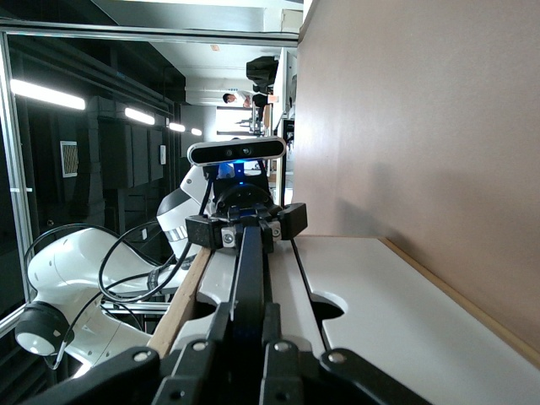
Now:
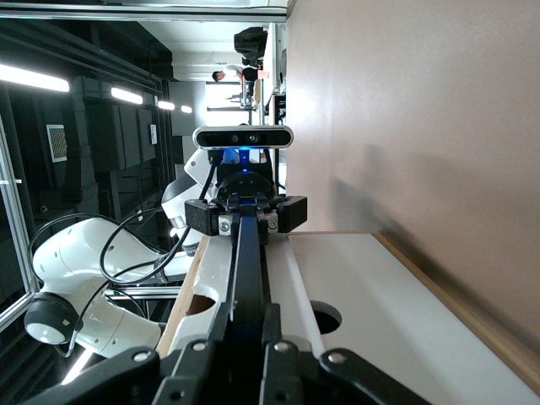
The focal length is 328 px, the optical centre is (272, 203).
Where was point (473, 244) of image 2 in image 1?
[482, 237]
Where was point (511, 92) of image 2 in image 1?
[519, 81]
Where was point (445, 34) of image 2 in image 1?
[453, 36]
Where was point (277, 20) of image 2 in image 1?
[288, 45]
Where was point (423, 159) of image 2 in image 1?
[431, 160]
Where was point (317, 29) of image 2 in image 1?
[328, 49]
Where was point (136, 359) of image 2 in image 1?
on the gripper
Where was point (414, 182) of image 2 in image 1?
[422, 184]
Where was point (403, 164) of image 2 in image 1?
[411, 167]
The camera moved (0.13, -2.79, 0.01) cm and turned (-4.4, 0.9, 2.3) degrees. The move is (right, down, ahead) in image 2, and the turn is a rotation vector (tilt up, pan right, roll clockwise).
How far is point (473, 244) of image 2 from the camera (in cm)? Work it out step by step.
Same point in image 1: (482, 237)
Lens distortion: small
Corrected for the turn = (482, 237) rotated by (4.4, -0.9, -2.3) degrees = (475, 203)
Parallax in y = 203 − 244 = -41 px
Pixels from centre = 203 − 203 = 0 px
Depth = (focal length × move down − pixels from centre × move ahead) / parallax = (328 × (-2.79) − 0 × 0.01) / (-41) = (-915.12 − 0) / (-41) = -915.12 / (-41) = 22.3 cm
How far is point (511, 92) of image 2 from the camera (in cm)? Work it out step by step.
Same point in image 1: (519, 81)
Lens distortion: small
Corrected for the turn = (519, 81) rotated by (4.4, -0.9, -2.3) degrees = (513, 43)
Parallax in y = 43 − 92 = -49 px
Pixels from centre = 43 − 203 = -160 px
Depth = (focal length × move down − pixels from centre × move ahead) / parallax = (328 × (-2.79) − (-160) × 0.01) / (-49) = (-915.12 − (-1.6)) / (-49) = -913.52 / (-49) = 18.6 cm
